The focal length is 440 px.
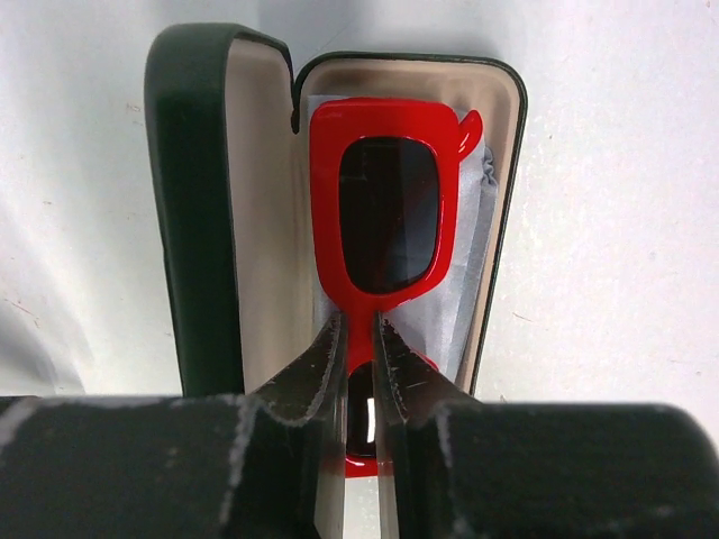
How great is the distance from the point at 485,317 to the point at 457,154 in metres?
0.068

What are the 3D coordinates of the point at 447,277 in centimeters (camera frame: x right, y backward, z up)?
(3.1, -16.6, -0.2)

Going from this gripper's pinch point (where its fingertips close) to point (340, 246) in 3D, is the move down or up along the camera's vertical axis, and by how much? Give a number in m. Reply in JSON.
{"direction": "up", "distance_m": 0.025}

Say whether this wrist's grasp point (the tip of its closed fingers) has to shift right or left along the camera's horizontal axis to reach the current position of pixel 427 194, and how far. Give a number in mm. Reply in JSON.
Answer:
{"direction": "right", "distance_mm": 21}

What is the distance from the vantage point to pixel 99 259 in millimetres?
178

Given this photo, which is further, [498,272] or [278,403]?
[498,272]

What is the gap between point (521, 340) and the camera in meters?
0.178

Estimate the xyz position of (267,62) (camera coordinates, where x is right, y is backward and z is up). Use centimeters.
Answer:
(-2.3, -10.3, 5.0)

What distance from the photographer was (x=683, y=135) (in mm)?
144

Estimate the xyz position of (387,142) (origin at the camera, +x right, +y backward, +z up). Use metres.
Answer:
(0.007, -0.135, 0.040)

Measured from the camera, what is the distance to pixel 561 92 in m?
0.141

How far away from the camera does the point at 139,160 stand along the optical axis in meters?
0.160

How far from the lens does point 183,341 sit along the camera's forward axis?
0.293 feet

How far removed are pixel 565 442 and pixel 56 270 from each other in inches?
8.15

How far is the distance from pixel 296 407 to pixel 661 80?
14.9cm

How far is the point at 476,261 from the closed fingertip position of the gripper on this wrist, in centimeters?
5.0

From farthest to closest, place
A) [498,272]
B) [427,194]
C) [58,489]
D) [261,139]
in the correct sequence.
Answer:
[498,272] → [427,194] → [261,139] → [58,489]

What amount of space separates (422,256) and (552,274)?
0.054 metres

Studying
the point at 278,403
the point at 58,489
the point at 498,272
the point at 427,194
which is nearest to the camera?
the point at 58,489

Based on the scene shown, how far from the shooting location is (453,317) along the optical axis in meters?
0.174

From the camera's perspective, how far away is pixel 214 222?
0.260ft

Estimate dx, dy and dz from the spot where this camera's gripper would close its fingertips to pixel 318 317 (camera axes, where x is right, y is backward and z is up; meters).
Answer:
(-0.016, -0.010, 0.001)

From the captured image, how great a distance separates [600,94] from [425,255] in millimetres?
77

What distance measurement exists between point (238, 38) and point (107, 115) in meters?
0.104

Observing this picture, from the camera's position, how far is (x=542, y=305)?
17.1 centimetres

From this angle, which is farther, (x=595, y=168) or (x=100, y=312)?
(x=100, y=312)
